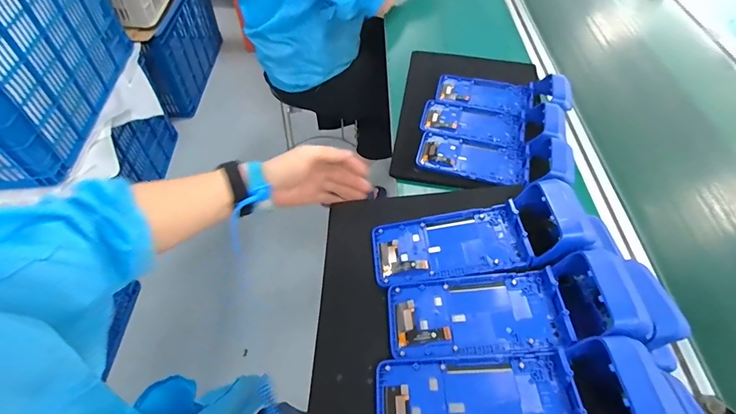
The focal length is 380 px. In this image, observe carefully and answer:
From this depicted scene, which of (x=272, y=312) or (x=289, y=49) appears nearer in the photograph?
(x=289, y=49)

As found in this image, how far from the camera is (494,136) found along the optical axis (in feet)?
2.14

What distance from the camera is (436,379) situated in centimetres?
35.1

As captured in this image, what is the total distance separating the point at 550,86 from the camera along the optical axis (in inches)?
26.60

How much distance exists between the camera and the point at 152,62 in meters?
1.64

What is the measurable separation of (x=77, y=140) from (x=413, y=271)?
112.2cm

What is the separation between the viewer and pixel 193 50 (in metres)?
2.00

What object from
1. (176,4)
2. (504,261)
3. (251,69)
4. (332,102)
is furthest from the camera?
(251,69)

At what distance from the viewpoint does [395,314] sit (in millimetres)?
398

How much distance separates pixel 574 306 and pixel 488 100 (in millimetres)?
429

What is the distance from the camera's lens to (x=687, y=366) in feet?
1.48

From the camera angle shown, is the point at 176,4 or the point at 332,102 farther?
the point at 176,4

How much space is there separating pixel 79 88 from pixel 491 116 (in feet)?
3.72

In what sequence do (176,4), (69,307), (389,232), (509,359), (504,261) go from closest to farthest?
(69,307) → (509,359) → (504,261) → (389,232) → (176,4)

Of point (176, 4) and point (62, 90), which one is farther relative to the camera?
point (176, 4)

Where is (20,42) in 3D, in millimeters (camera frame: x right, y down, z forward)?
(-799, -378, 886)

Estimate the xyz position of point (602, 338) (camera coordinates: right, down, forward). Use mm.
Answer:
(193, 108, 316)

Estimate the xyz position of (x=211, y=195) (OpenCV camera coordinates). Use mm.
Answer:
(-189, -14, 465)

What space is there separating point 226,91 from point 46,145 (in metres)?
1.16

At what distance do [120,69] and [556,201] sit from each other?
1.50 m

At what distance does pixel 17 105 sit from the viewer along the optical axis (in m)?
0.86

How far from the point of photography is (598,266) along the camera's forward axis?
1.178 feet

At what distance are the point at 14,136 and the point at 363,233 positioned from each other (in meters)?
0.91
